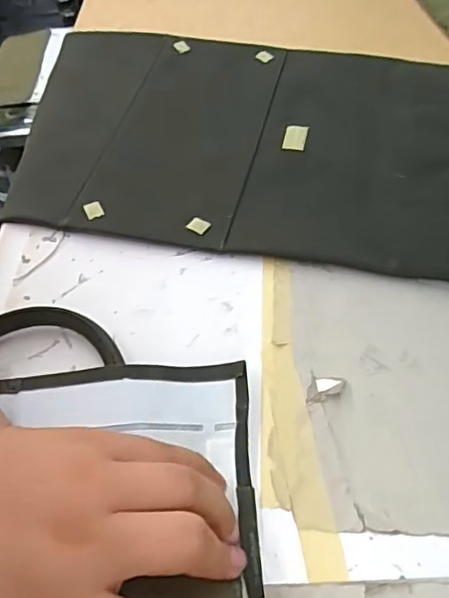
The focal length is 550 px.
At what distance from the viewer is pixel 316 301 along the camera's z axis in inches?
12.70

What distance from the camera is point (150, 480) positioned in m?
0.22

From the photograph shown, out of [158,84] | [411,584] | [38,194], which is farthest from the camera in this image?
[158,84]

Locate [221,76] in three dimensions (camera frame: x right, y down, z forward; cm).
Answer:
(-0.2, -18.6, 45.6)

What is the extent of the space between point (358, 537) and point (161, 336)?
0.484ft

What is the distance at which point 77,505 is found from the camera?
20.5 centimetres

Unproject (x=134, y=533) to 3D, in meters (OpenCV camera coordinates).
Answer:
(-0.032, 0.085, 0.204)

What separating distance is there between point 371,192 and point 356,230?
38 mm

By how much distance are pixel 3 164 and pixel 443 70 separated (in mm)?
816

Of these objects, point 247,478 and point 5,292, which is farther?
point 5,292

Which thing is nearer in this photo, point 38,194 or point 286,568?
point 286,568

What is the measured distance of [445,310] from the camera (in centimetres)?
30.9

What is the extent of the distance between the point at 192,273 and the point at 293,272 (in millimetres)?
62

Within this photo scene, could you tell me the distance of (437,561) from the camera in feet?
0.78

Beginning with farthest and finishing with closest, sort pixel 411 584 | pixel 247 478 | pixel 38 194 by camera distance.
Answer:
pixel 38 194 > pixel 247 478 > pixel 411 584

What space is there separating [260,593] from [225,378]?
100 mm

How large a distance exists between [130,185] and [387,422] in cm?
22.9

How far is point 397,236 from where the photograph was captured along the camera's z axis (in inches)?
13.24

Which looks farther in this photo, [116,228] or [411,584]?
[116,228]

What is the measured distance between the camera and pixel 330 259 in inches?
13.15

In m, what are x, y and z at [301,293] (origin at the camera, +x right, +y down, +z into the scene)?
(0.046, -0.004, 0.328)

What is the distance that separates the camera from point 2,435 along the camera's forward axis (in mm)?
226

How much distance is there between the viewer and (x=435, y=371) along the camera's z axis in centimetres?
29.1
